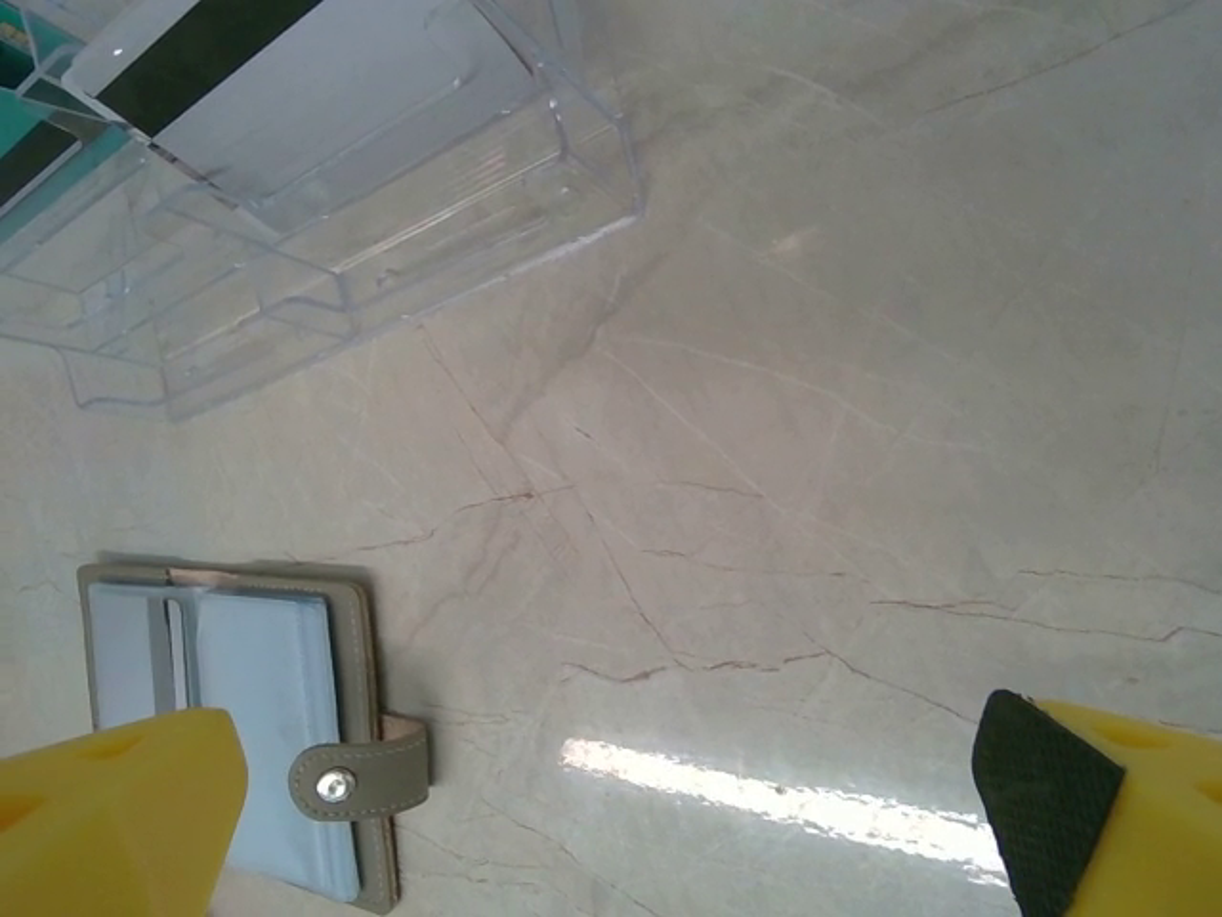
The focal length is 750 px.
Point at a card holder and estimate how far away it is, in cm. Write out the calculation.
Position in the image: (273, 648)
Edges: (243, 869), (258, 571)
Apparent size = sqrt((258 - 243)^2 + (869 - 571)^2) = 298 px
Actual size: about 10.2 cm
Distance from the camera = focal length * actual size / apparent size = 750 * 10.2 / 298 = 25.7 cm
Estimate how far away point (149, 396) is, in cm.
27.8
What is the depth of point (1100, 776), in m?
0.071
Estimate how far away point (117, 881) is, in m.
0.070
